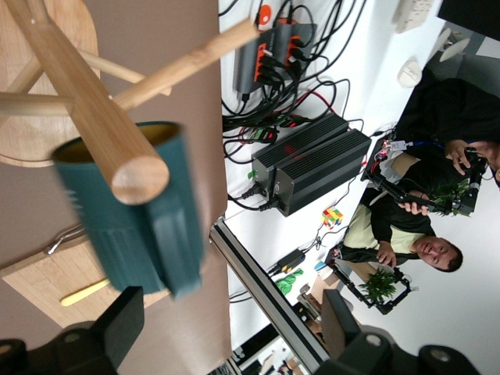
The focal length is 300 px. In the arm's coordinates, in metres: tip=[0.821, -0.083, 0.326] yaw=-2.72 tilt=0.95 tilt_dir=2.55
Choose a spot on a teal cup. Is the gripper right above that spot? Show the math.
Teal cup: at (148, 244)
Going straight down, the gripper lands at: (201, 260)
Error right in the picture ~ -0.021 m
Error up in the picture ~ 0.028 m
Picture right, in the arm's axes = (cos(yaw), sin(yaw)) = (cos(-2.72), sin(-2.72)) = (-0.912, -0.409)
Picture up, in the arm's axes = (-sin(yaw), cos(yaw)) = (0.409, -0.912)
Move = error right * picture right + error up * picture up = -0.021 * (-0.912, -0.409) + 0.028 * (0.409, -0.912) = (0.031, -0.017) m
Goal = tip + move = (0.821, -0.083) + (0.031, -0.017) = (0.852, -0.100) m
Distance to move = sqrt(0.031**2 + (-0.017)**2) = 0.035 m
Lined up (within 0.02 m)? 0.035 >= 0.02, so no
